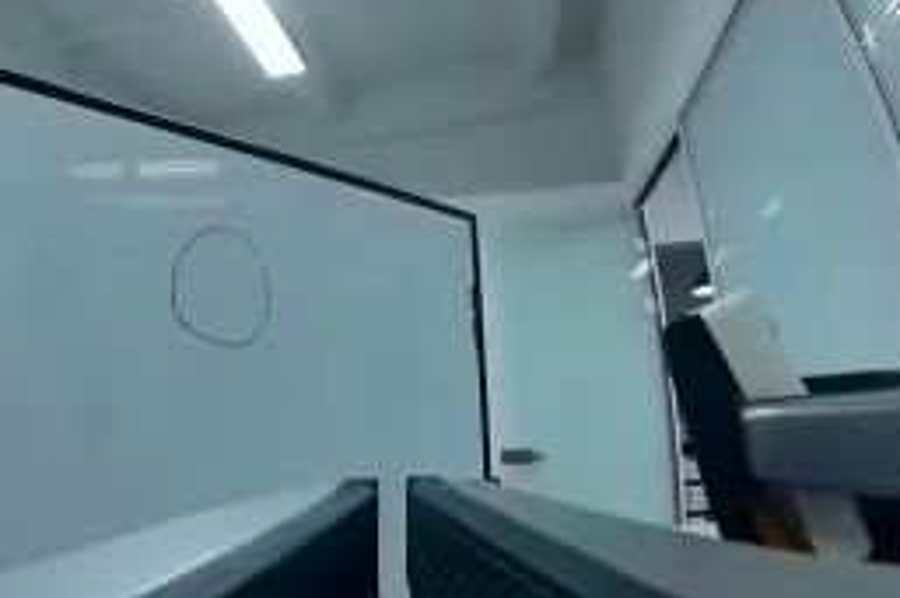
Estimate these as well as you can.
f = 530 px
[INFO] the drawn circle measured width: 14 centimetres
